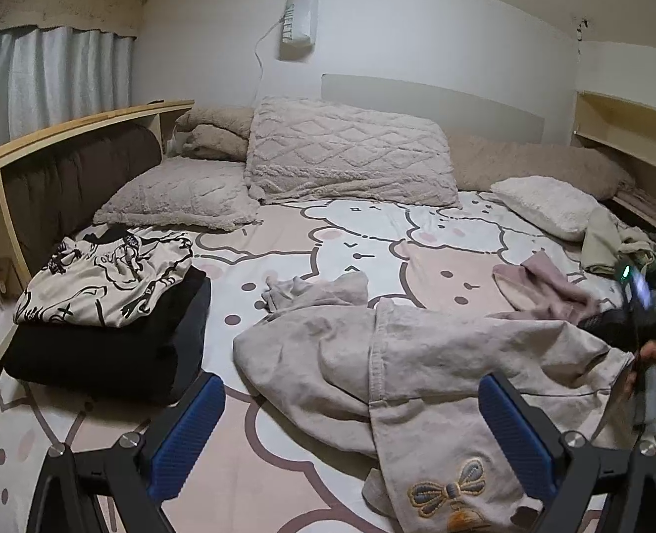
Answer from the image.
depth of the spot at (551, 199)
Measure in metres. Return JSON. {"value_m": 0.707}
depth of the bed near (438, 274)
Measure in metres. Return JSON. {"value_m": 0.538}
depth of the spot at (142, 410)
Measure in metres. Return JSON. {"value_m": 0.258}
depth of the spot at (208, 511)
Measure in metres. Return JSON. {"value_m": 0.178}
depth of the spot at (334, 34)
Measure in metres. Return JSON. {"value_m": 0.993}
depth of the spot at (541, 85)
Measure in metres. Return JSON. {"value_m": 1.072}
